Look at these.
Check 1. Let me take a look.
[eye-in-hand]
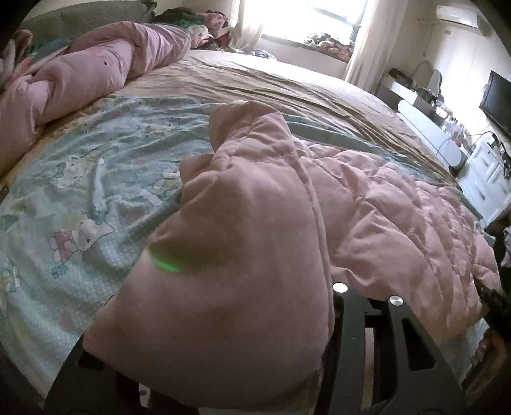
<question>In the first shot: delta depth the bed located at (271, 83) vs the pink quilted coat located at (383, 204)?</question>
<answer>0.576 meters.</answer>
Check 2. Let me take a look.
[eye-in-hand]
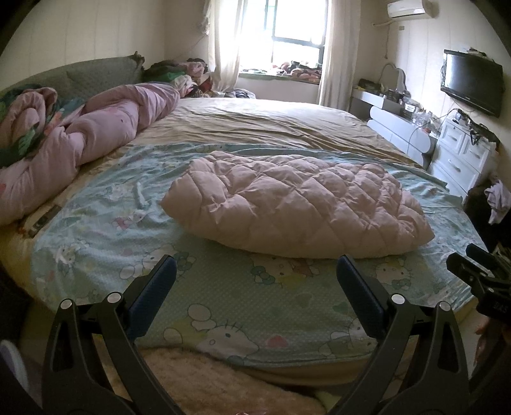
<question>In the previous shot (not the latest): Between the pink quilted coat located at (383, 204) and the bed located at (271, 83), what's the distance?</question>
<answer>0.763 meters.</answer>
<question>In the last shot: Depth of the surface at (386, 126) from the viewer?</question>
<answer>1.767 meters.</answer>
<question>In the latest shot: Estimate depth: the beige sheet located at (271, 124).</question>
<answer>0.994 meters.</answer>
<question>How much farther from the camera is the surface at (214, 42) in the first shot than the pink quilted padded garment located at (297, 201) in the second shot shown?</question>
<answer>1.122 meters.</answer>
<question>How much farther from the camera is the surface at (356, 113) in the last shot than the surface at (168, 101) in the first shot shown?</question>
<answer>2.118 meters.</answer>
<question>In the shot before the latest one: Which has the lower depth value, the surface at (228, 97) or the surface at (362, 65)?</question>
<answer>The surface at (228, 97).</answer>
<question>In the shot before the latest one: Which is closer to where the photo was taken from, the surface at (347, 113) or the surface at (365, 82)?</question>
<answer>The surface at (347, 113).</answer>
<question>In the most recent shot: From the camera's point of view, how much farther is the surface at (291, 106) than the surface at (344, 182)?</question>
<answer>1.099 meters.</answer>
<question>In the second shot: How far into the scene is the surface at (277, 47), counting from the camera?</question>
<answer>2.602 meters.</answer>
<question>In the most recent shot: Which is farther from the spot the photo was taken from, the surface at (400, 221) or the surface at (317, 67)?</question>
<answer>The surface at (317, 67).</answer>
